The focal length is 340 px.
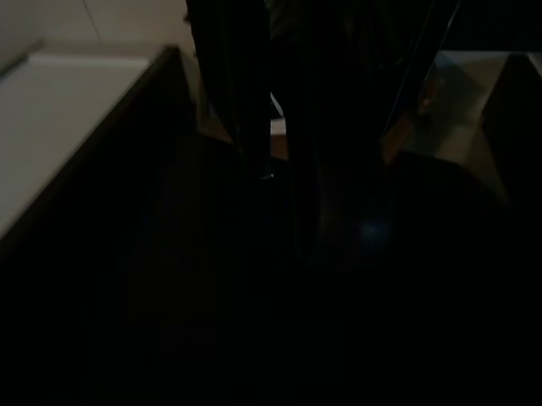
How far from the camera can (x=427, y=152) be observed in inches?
30.50

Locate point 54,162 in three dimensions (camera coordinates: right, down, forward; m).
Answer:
(-0.337, -0.071, 0.513)

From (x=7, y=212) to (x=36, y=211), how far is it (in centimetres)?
4.9

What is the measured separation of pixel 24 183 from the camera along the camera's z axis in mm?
485

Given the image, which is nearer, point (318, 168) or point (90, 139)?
point (318, 168)

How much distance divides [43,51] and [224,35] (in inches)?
37.90

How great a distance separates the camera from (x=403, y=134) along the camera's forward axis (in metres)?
0.628

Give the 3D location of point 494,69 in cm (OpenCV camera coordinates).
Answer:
(42.1, -26.5, 63.1)

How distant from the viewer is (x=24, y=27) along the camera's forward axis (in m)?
0.790

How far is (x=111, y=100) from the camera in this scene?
62.3 cm

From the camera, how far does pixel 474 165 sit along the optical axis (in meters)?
0.721

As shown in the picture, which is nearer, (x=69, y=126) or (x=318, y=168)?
(x=318, y=168)

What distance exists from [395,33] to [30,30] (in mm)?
1016

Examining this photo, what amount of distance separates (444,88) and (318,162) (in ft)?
2.420

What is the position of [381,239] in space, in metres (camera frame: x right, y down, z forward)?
(0.021, 0.006, 0.065)

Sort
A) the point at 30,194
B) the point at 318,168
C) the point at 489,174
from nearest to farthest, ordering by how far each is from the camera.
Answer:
1. the point at 318,168
2. the point at 30,194
3. the point at 489,174

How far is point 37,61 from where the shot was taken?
2.553 feet

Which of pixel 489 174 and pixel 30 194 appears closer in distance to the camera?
pixel 30 194

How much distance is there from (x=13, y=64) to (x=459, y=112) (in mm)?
1001

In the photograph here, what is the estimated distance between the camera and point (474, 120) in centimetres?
71.0

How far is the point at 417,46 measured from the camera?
6.8 cm

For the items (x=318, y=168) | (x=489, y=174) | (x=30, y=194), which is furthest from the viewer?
(x=489, y=174)

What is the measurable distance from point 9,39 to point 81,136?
518mm
